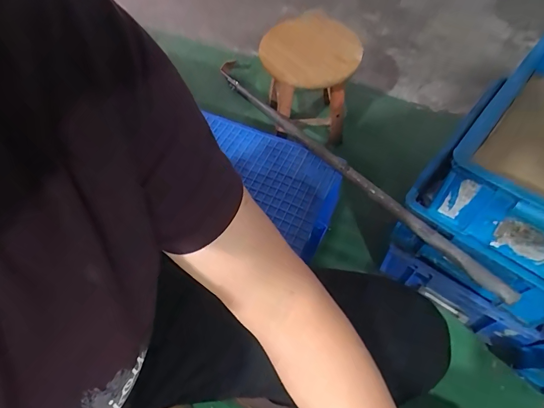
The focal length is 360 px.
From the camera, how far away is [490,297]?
26.48 inches

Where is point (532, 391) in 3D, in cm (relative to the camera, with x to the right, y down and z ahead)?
(49.9, 35.9, 69.6)

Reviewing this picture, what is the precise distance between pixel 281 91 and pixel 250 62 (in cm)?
45.2

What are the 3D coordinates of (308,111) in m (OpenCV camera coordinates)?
(0.119, -0.298, 1.170)

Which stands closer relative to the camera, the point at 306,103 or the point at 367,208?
the point at 367,208

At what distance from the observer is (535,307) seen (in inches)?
23.75

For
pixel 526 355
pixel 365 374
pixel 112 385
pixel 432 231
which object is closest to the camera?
pixel 112 385

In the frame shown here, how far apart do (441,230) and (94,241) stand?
556 millimetres

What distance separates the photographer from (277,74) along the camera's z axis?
911mm

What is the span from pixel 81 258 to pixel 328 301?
0.660 ft

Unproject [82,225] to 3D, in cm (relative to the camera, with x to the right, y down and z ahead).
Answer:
(-9.7, 1.1, 18.8)

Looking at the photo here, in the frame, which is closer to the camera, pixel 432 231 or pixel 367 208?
pixel 432 231

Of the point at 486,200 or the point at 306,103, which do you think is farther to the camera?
the point at 306,103

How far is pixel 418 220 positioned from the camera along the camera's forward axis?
2.031 ft

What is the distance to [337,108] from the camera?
102.4 centimetres

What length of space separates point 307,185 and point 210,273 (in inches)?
21.86

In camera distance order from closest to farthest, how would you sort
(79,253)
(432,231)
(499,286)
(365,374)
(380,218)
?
1. (79,253)
2. (365,374)
3. (499,286)
4. (432,231)
5. (380,218)

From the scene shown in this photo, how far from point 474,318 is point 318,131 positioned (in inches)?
26.25

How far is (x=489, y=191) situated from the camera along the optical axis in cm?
49.1

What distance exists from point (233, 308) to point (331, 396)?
0.357 ft

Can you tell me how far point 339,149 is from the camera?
1.149 meters

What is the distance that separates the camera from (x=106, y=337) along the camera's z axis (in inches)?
8.58

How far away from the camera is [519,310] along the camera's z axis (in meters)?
0.629
